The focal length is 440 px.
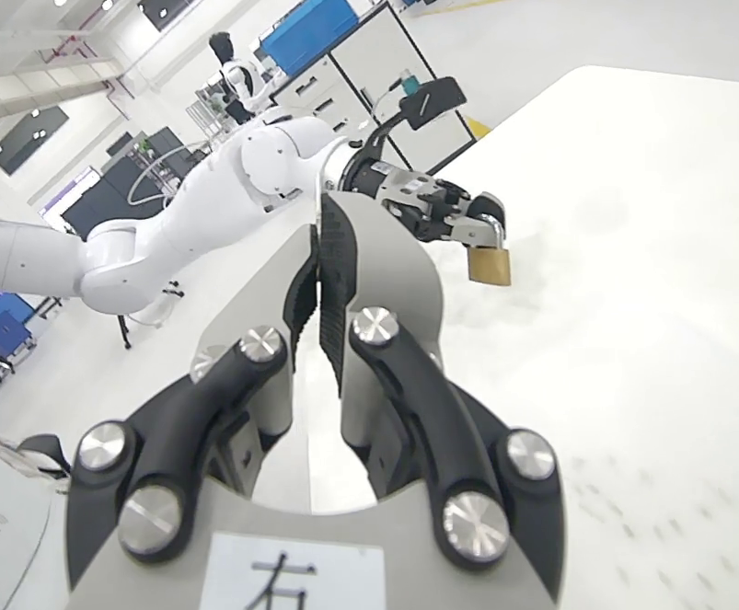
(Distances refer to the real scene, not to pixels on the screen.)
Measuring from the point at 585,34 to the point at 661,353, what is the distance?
118.43 inches

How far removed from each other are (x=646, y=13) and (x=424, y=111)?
9.117 feet

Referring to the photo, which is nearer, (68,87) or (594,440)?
(594,440)

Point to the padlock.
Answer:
(492, 266)

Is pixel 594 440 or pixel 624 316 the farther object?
pixel 624 316

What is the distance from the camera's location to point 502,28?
11.955 ft

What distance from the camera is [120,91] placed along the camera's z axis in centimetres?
539.3

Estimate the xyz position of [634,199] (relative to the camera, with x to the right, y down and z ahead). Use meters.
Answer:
(0.260, -0.104, 0.456)

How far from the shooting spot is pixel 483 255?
1.575 feet

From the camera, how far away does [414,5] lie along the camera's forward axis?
5.93m

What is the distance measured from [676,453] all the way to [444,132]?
2.34 metres

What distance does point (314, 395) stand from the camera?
57.6 cm

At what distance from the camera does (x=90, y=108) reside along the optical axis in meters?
5.33

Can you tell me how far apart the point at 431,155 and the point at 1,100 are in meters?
5.81

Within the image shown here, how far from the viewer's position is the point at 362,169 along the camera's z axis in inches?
17.52

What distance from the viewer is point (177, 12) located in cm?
526.0

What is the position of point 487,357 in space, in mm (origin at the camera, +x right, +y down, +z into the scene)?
(111, 46, 446)

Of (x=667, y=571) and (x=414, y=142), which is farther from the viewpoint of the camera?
(x=414, y=142)
